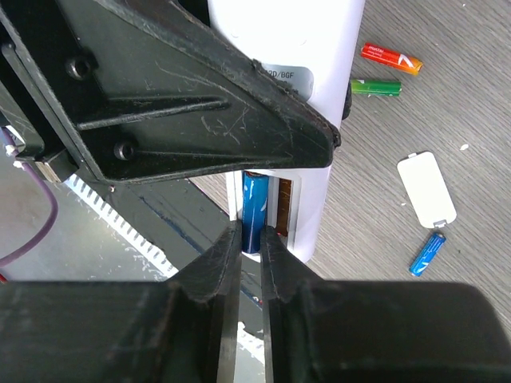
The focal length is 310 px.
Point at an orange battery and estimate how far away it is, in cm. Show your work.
Pixel: (390, 57)
Opposite edges: (362, 49), (420, 68)
Apparent size = √((420 − 362)² + (68 − 49)²) = 61 px
Real size ≈ 4.2 cm
Depth = focal length × real size / apparent size = 310 × 4.2 / 61 = 21.3 cm
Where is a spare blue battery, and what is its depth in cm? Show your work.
Pixel: (426, 253)
Opposite edges: (412, 274), (441, 233)
Apparent size = √((441 − 412)² + (274 − 233)²) = 50 px
Real size ≈ 4.3 cm
Depth = focal length × real size / apparent size = 310 × 4.3 / 50 = 26.7 cm
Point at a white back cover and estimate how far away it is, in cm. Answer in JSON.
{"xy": [427, 189], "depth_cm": 24.6}
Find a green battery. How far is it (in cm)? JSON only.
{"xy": [375, 87], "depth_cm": 22.7}
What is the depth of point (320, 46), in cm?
8.5
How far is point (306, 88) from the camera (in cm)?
9.2
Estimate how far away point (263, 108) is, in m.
0.089
